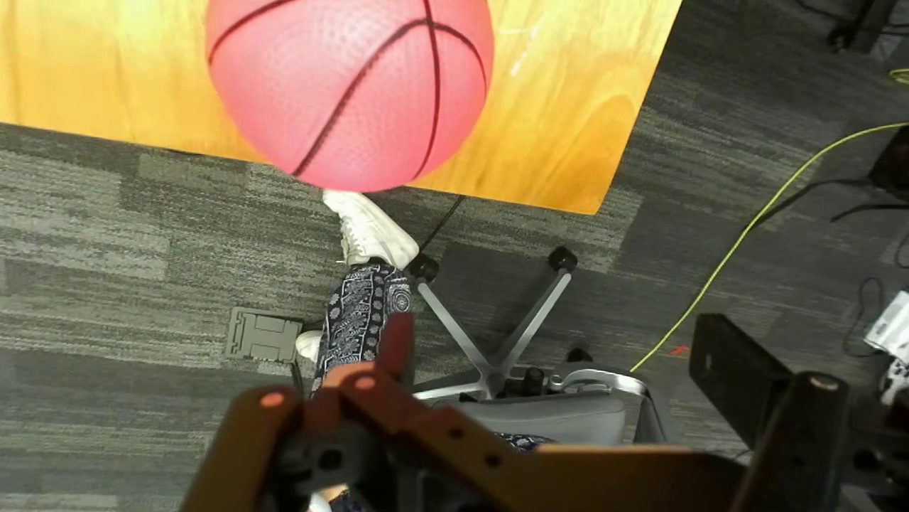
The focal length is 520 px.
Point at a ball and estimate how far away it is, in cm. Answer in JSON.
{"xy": [351, 77], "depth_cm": 18.2}
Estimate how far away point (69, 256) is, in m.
1.227
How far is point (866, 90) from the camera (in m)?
1.481
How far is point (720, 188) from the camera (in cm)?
154.7
